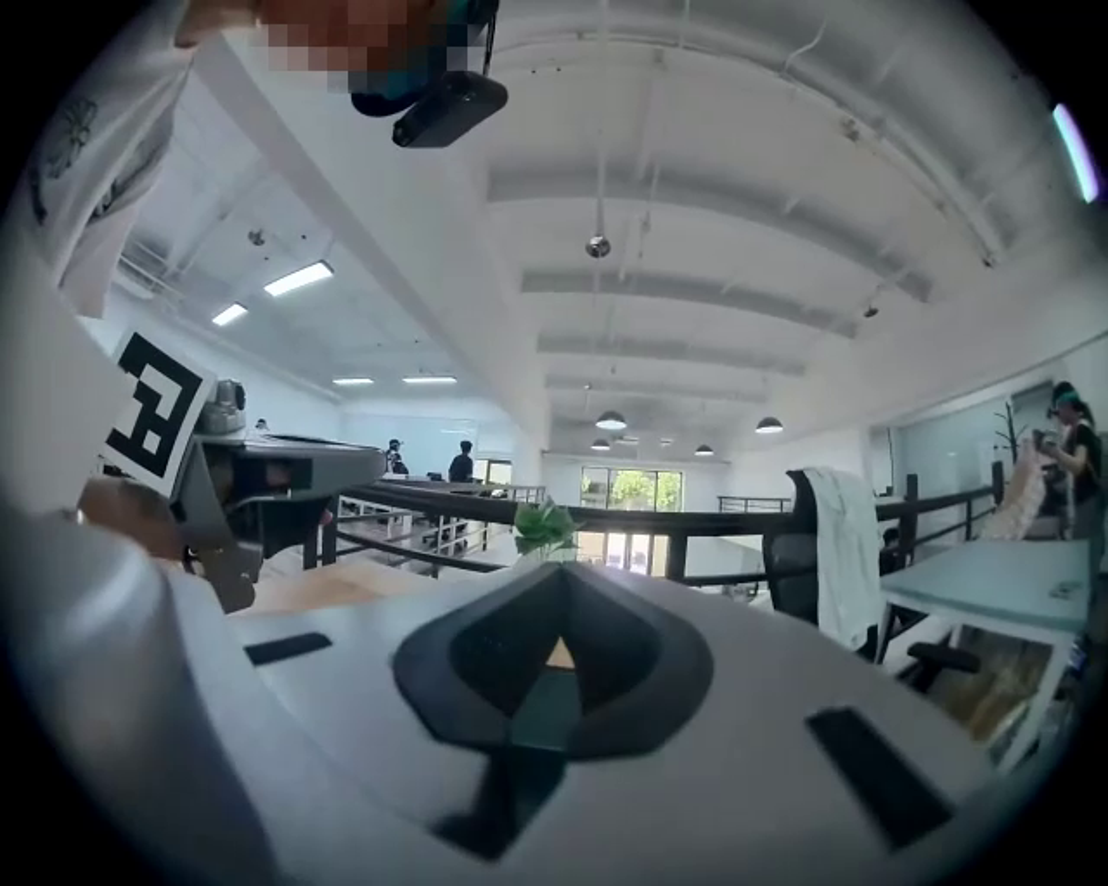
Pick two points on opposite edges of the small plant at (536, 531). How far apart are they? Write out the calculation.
Physical span ≈ 12.7 cm
Endpoints: (516, 535), (573, 524)
Span in the image = √((573 - 516)² + (535 - 524)²) = 58 px
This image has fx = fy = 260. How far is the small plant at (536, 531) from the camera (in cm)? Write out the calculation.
Depth = focal length · physical span / span in the image = 260 · 12.7 / 58 = 56.9 cm
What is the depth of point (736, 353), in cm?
438.2
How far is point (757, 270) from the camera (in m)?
2.50
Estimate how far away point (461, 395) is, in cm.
582.5
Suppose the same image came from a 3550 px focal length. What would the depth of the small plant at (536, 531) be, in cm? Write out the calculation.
Depth = focal length · physical span / span in the image = 3550 · 12.7 / 58 = 777.3 cm
